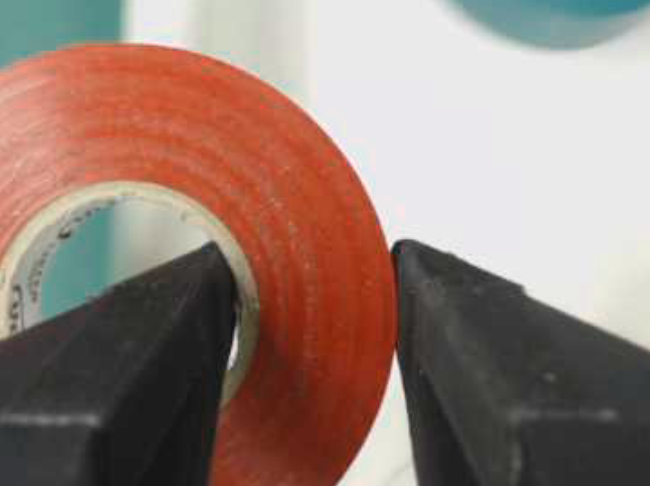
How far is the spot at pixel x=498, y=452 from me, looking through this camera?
9.7 cm.

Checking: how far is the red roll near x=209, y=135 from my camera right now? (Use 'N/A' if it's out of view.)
14.3 cm.

